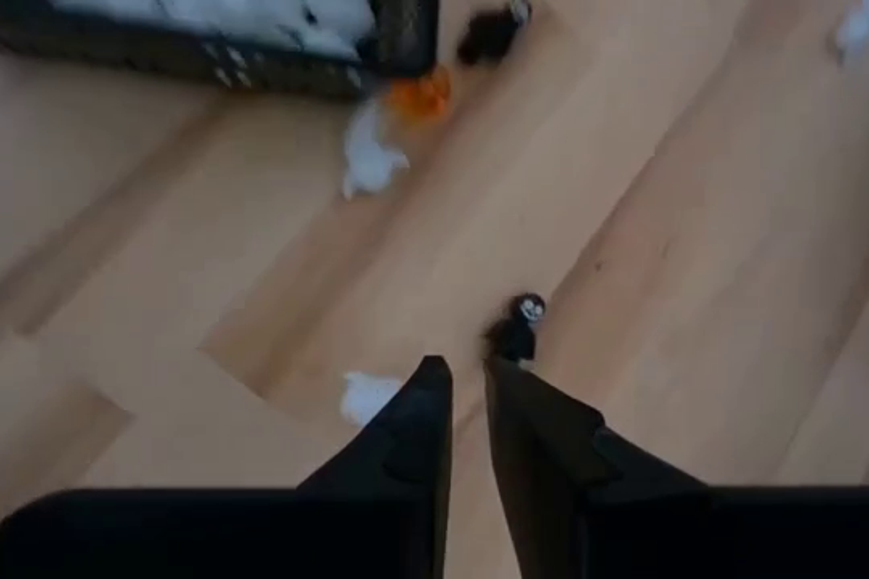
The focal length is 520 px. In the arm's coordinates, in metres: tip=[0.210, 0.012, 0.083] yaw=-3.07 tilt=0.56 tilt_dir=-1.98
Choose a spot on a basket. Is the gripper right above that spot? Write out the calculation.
Basket: at (18, 26)
Where the gripper would land: (389, 377)
Gap right in the image ≈ -0.110 m
Gap up in the image ≈ 0.092 m
Image right, in the arm's axes = (cos(yaw), sin(yaw)) = (cos(-3.07), sin(-3.07)) = (-0.997, -0.072)
Image up, in the arm's axes = (-sin(yaw), cos(yaw)) = (0.072, -0.997)
Move = gap right * image right + gap up * image up = -0.110 * (-0.997, -0.072) + 0.092 * (0.072, -0.997) = (0.116, -0.084) m
Target = tip + move = (0.210, 0.012) + (0.116, -0.084) = (0.326, -0.072) m
Length of the move = sqrt(0.116^2 + (-0.084)^2) = 0.143 m
Lined up (within 0.02 m)? 0.143 >= 0.02, so no
